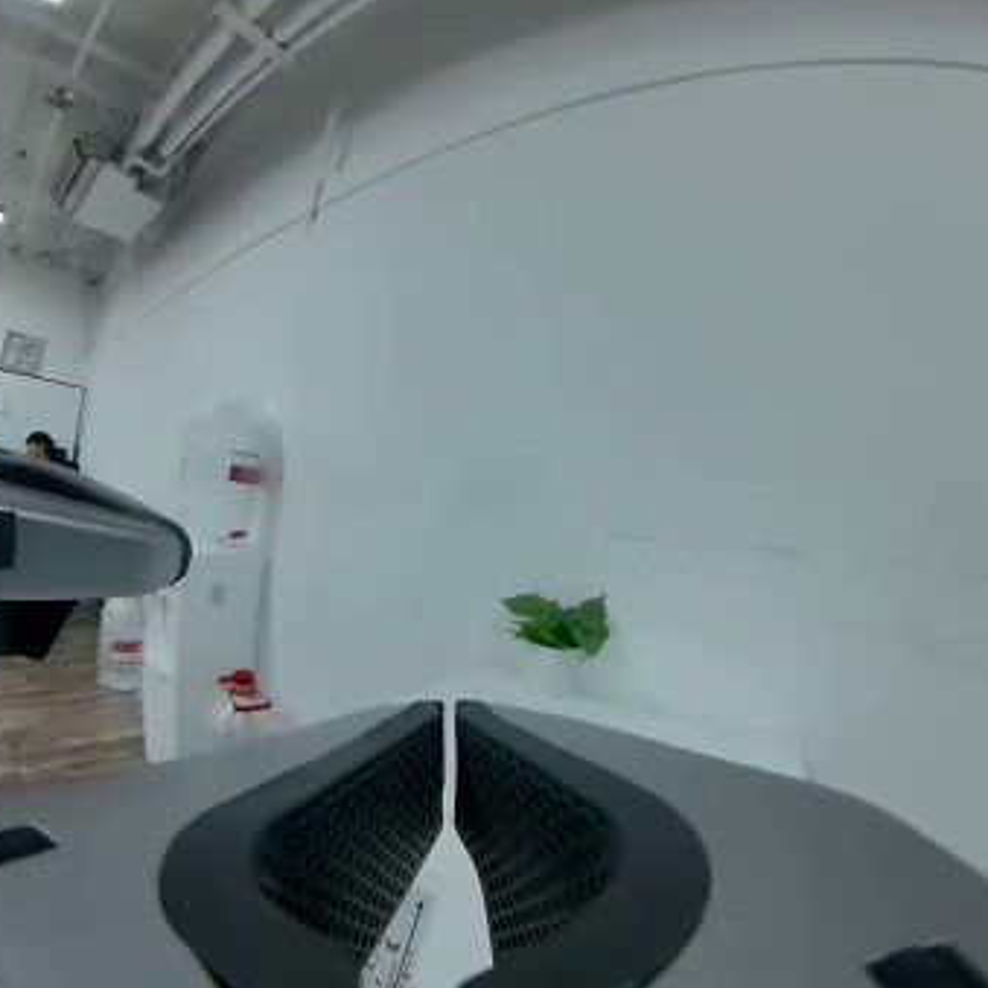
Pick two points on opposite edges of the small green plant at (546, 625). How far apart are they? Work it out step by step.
Physical size ≈ 17.3 cm
Edge pixels: (510, 624), (609, 628)
Size in the image = sqrt((609 - 510)^2 + (628 - 624)^2) = 99 px
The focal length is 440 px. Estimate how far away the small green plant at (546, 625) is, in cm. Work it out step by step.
Distance from the camera = focal length * physical size / size in the image = 440 * 17.3 / 99 = 76.9 cm
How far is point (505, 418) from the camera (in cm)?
92.3
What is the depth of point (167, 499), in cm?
186.0
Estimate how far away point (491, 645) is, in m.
0.87
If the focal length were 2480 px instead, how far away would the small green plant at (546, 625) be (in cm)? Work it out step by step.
Distance from the camera = focal length * physical size / size in the image = 2480 * 17.3 / 99 = 433.4 cm
